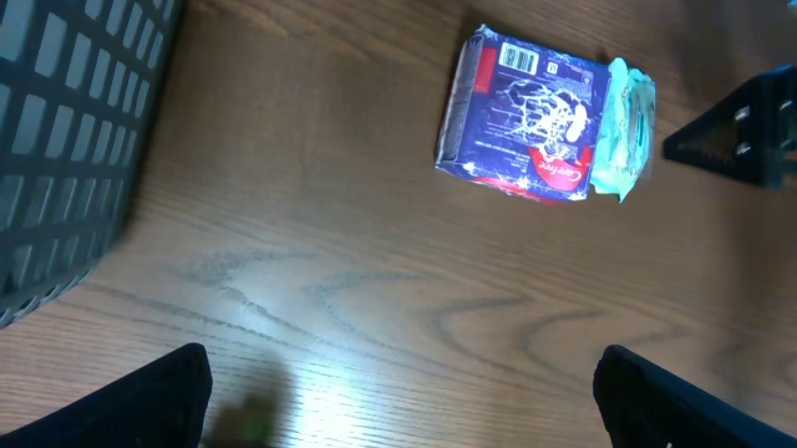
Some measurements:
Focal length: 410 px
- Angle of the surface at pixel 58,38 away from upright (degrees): 5°
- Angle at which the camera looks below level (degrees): 79°
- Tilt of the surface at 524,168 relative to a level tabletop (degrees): 5°
